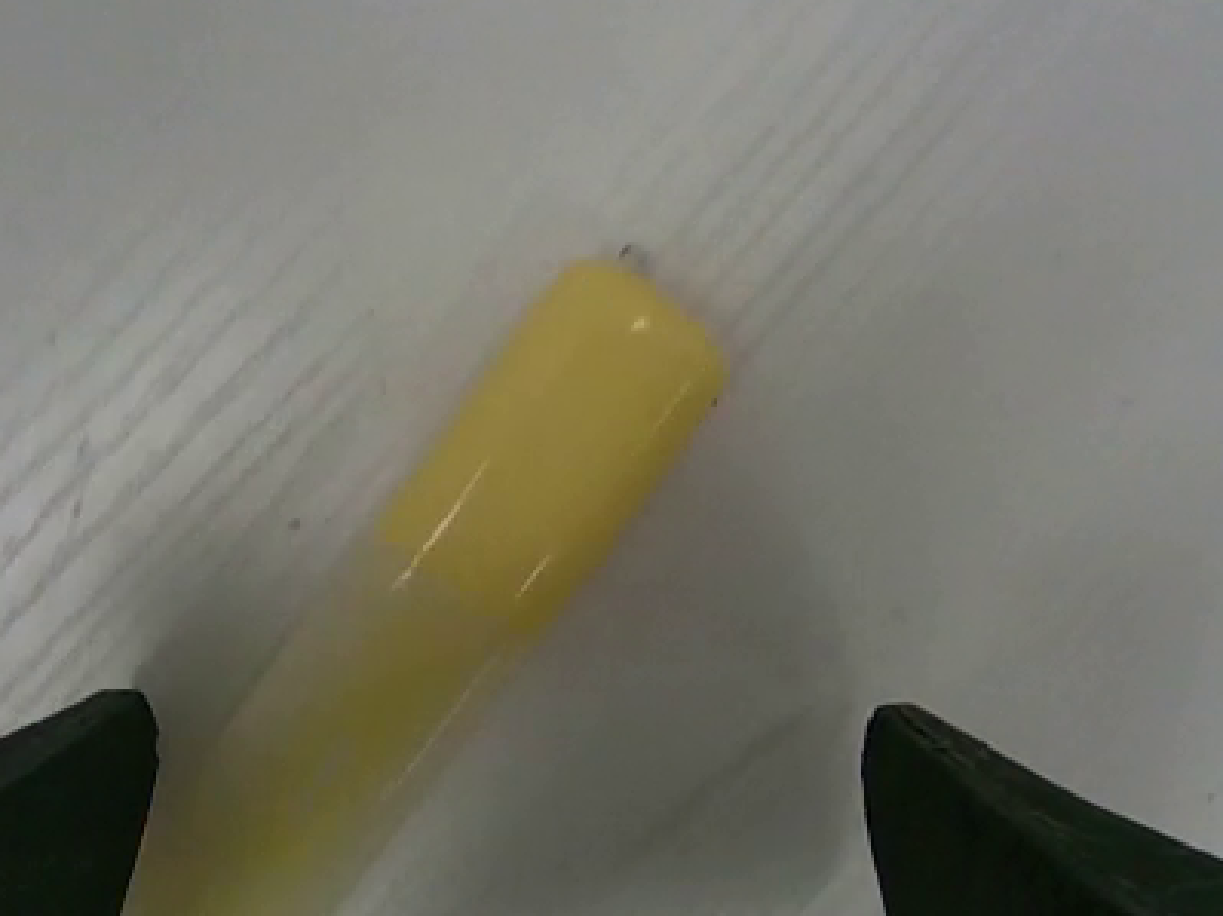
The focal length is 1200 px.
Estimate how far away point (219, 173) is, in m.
0.138
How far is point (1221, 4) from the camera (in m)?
0.146
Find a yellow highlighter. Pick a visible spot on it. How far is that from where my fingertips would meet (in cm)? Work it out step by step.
Where the fingertips would meet: pixel (501, 722), depth: about 14.9 cm
Yellow highlighter: pixel (568, 430), depth: about 13.7 cm
Forward = object depth - fingertip depth = 13.7 - 14.9 = -1.2 cm
Right of the fingertips: about 0.8 cm
Down from the fingertips: about -3.5 cm
Total distance = sqrt(forward^2 + right^2 + down^2) = sqrt((-1.2)^2 + 0.8^2 + (-3.5)^2) = 3.8 cm
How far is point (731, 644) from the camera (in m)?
0.151
